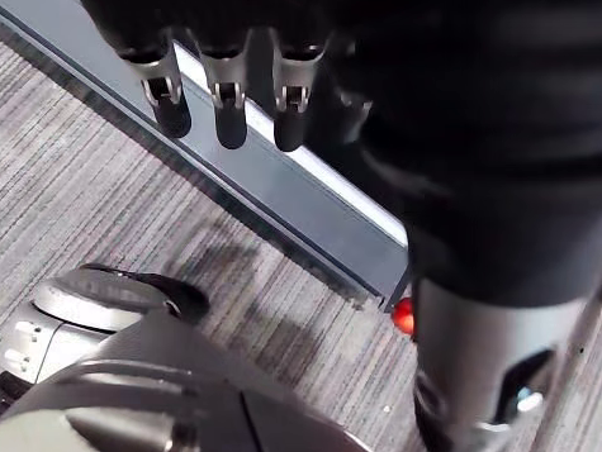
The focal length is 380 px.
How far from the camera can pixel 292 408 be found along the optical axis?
0.554 feet

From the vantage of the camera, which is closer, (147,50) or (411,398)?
(147,50)

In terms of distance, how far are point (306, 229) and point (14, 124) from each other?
0.432 m

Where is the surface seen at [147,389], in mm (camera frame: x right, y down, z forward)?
(-63, 67, 153)

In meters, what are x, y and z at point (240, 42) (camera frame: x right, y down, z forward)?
(-0.020, -0.060, 0.125)

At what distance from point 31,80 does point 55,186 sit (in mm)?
159

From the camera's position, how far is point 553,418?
668 mm

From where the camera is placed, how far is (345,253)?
1.555ft

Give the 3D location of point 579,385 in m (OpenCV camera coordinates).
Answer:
(0.477, 0.275, 0.693)

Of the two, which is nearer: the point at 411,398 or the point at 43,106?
the point at 43,106

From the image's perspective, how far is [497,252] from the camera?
72mm

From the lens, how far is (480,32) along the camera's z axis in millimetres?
54

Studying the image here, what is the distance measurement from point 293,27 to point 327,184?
1.252 ft

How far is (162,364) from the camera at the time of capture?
191mm

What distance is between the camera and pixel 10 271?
48.4 centimetres

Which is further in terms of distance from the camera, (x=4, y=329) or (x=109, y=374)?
(x=4, y=329)

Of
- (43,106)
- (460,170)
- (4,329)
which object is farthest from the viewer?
(43,106)

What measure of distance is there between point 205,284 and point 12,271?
0.833 ft

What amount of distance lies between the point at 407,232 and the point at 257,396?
0.117 m

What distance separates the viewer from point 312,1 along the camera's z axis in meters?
0.065

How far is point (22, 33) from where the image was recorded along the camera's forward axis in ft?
1.332

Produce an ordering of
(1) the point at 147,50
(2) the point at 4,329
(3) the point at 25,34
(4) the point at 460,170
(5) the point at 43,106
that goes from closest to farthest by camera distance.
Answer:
(4) the point at 460,170, (1) the point at 147,50, (3) the point at 25,34, (2) the point at 4,329, (5) the point at 43,106

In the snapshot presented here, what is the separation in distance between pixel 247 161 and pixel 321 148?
0.309 ft
